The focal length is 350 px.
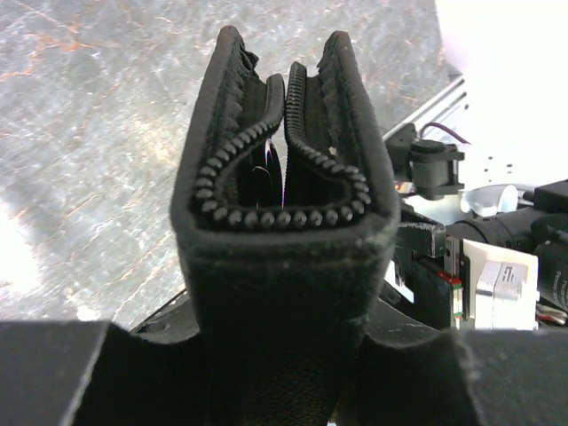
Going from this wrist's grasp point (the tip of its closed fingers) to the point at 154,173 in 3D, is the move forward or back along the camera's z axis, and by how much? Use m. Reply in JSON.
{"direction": "forward", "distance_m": 0.260}

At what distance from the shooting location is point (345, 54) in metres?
0.084

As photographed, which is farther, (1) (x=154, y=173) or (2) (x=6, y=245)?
(1) (x=154, y=173)

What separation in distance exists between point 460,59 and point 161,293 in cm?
73.5

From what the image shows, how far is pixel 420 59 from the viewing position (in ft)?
2.183

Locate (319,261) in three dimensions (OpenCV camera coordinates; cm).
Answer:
(0.4, 0.7, 5.0)

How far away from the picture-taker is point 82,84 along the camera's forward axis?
351 millimetres

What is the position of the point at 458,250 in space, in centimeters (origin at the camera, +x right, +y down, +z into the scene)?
(12.0, 2.6, 24.5)

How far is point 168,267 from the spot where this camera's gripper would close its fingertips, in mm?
331

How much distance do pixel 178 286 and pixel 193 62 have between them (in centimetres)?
27.9

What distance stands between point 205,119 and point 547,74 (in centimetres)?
80.0

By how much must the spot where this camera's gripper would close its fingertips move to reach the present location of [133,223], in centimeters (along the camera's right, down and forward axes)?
(-18.0, -0.8, 25.5)

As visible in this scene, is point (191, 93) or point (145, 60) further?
point (191, 93)

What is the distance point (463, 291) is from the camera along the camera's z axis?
245 mm

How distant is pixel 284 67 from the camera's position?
489 millimetres

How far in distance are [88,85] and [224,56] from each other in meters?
0.348

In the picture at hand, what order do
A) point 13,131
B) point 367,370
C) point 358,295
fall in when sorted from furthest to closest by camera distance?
point 13,131, point 358,295, point 367,370

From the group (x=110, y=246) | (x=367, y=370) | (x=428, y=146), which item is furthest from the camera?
(x=428, y=146)

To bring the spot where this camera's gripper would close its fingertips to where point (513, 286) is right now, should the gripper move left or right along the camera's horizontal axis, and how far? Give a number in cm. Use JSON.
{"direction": "right", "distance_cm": 13.3}

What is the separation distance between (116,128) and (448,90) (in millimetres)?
662

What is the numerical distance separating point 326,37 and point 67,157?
0.391m

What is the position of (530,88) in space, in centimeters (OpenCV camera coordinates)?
(47.6, -24.9, 68.0)

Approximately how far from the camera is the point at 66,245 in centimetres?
36.7

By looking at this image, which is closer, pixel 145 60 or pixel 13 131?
pixel 13 131

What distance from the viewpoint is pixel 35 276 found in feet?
1.169

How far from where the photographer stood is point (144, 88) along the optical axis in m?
0.386

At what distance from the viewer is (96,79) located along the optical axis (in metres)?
0.357
